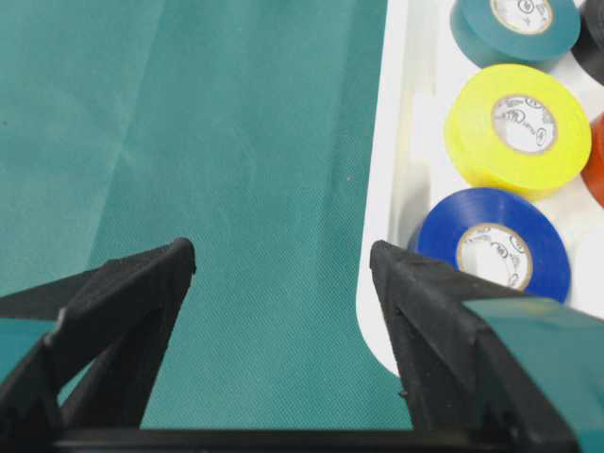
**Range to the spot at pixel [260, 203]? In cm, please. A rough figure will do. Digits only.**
30

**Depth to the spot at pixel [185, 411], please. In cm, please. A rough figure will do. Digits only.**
26

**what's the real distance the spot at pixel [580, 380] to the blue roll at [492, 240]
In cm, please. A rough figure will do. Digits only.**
23

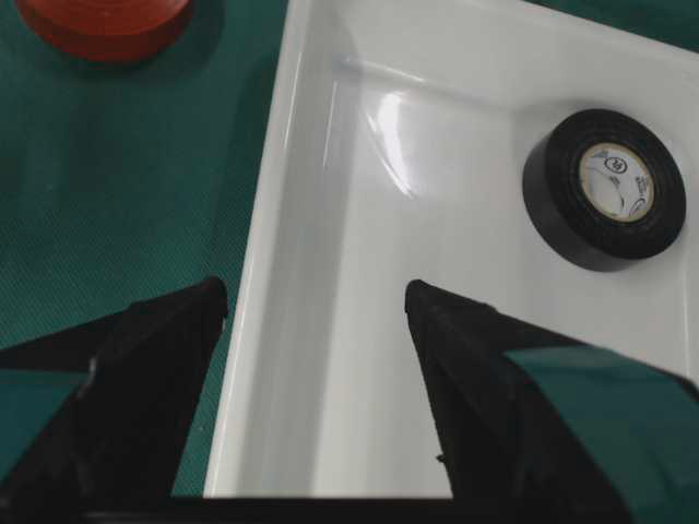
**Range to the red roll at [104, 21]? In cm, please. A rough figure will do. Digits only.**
27

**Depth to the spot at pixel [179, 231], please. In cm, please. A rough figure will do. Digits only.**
27

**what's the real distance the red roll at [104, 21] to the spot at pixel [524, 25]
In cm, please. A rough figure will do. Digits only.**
17

